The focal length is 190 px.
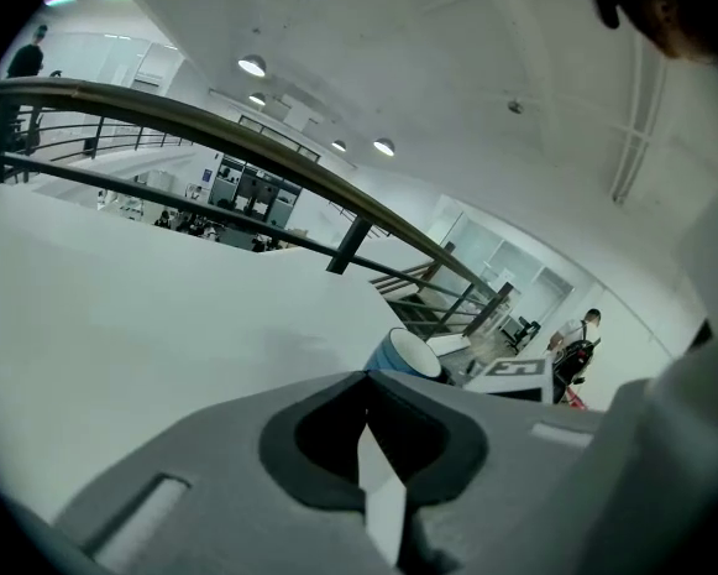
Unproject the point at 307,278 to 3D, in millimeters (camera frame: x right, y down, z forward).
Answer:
(-133, -22, 470)

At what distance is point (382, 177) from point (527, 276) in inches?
186.83

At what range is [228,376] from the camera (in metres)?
0.188

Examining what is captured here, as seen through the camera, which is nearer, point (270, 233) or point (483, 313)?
point (270, 233)

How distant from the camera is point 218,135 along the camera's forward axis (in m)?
0.298

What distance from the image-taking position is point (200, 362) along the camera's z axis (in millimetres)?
178

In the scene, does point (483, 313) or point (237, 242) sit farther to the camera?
point (237, 242)

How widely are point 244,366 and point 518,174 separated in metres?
4.212

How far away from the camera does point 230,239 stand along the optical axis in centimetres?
395.8

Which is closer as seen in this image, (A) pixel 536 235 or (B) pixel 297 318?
(B) pixel 297 318

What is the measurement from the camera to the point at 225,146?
327 millimetres

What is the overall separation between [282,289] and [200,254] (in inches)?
7.25

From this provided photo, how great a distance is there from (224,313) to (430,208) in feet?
15.748

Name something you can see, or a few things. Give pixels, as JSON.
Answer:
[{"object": "cup", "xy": [399, 355]}]

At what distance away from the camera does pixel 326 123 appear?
14.760 ft

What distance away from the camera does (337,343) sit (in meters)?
0.344

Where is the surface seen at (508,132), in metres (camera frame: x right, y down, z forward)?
(2.565, -2.684, 2.081)

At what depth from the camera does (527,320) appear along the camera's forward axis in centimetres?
455.5
